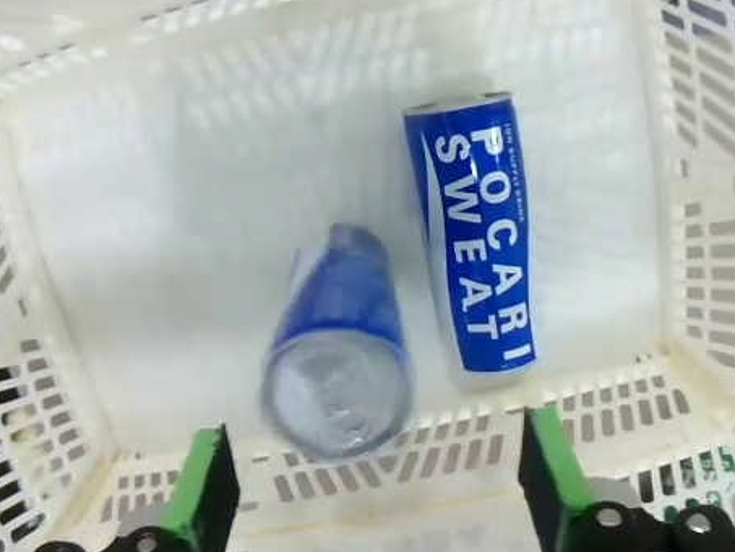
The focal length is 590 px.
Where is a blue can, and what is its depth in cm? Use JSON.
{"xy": [466, 153], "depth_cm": 25.0}
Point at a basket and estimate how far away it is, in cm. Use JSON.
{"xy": [91, 137], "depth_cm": 29.1}
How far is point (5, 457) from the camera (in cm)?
25.1
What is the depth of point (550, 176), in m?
0.295
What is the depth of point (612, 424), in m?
0.282
